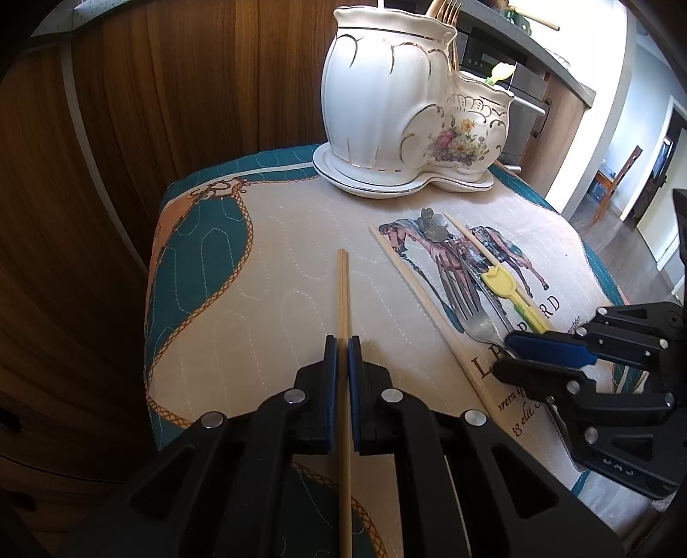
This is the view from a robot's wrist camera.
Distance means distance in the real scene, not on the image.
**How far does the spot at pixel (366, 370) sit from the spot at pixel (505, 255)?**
Around 16.5 cm.

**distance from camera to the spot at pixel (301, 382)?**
8.8 cm.

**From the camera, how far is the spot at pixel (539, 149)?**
Approximately 63.2 cm.

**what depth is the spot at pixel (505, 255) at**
Roughly 18.5 cm.

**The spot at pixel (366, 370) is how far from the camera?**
Looks like 9.2 cm.

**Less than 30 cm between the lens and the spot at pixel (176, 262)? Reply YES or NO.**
YES.

